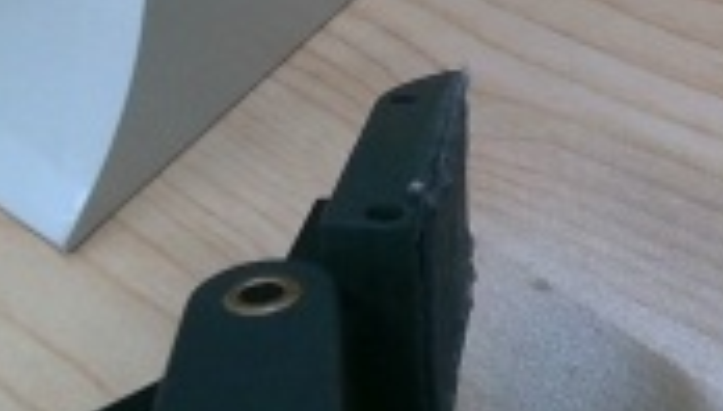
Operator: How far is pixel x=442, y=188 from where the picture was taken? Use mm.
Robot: Roughly 80 mm from the viewpoint.
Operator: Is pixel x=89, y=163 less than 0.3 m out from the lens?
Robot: yep
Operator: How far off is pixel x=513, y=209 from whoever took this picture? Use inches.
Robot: Approximately 5.2 in.
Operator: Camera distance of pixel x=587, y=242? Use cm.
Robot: That's 12.8 cm.
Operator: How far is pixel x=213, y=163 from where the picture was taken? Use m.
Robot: 0.141 m or so.
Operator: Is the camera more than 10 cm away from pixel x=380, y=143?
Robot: nope
